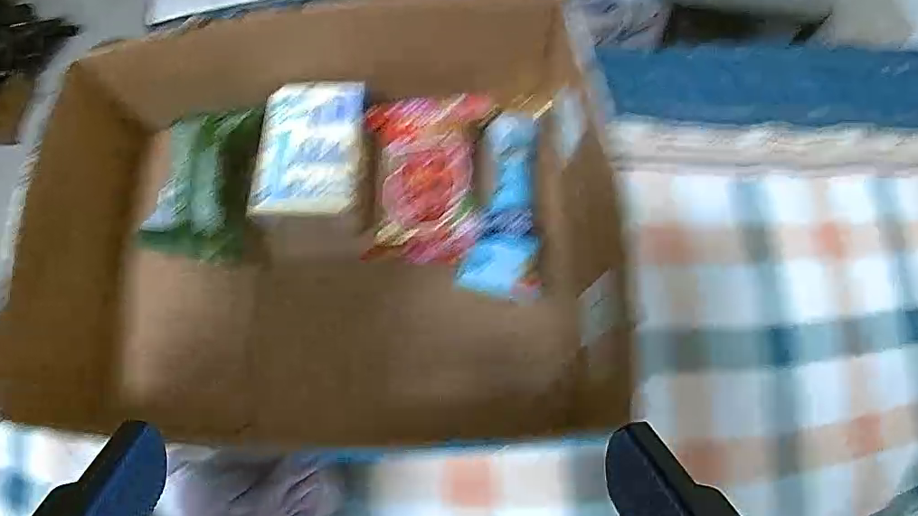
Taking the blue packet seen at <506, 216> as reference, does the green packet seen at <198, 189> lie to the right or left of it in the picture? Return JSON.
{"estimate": "left"}
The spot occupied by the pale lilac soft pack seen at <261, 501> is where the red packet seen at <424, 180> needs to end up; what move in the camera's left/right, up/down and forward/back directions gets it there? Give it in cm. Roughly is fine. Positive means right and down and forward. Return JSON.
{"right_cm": -9, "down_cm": 18, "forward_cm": -5}
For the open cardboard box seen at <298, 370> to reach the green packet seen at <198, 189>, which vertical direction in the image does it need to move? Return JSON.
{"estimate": "up"}
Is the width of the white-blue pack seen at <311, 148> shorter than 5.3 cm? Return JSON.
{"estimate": false}
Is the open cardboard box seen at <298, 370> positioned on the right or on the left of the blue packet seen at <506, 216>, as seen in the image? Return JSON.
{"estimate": "left"}
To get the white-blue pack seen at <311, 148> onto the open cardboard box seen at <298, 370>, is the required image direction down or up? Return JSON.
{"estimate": "down"}
